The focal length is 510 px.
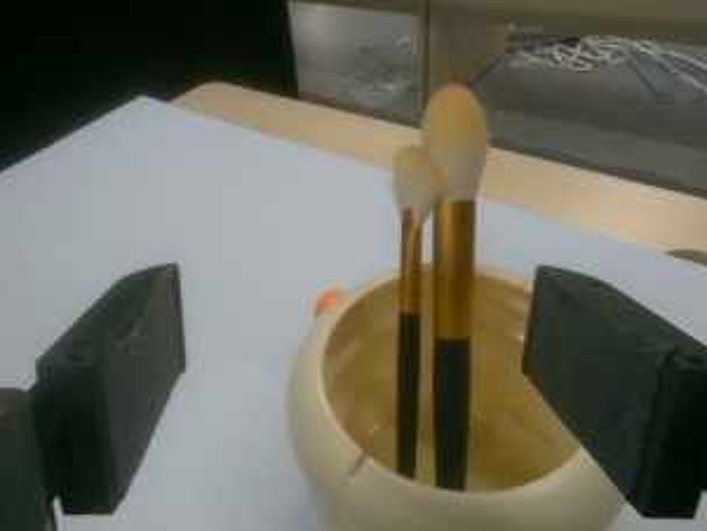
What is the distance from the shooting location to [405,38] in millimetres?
2263

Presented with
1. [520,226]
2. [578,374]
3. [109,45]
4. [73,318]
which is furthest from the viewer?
[109,45]

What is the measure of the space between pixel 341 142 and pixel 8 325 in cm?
31.7

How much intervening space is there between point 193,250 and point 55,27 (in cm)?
67.1

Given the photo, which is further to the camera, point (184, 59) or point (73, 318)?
point (184, 59)

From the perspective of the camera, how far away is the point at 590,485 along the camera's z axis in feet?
0.433

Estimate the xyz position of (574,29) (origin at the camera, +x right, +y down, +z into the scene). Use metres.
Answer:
(0.596, -0.643, 1.434)

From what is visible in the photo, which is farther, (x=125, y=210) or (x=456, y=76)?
(x=456, y=76)

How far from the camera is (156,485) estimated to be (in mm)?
233

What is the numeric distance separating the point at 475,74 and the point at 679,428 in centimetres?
201.9

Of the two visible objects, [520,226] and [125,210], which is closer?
[520,226]

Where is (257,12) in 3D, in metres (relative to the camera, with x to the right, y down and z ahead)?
(-0.250, -0.654, 1.294)

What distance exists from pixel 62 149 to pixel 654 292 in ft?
1.670

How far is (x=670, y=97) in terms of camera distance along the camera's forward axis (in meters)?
1.804

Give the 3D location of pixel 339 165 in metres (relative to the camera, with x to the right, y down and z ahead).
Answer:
(-0.012, -0.082, 0.422)

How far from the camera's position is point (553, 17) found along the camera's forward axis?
143.5 centimetres

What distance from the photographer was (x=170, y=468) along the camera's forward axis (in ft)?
0.784

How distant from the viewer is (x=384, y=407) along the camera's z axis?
21.6cm

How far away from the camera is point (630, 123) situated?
1698 mm

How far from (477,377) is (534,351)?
0.415 feet

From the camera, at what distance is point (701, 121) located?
5.511ft

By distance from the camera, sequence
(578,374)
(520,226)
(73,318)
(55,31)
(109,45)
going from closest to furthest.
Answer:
(578,374) < (73,318) < (520,226) < (55,31) < (109,45)

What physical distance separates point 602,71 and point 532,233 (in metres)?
1.944
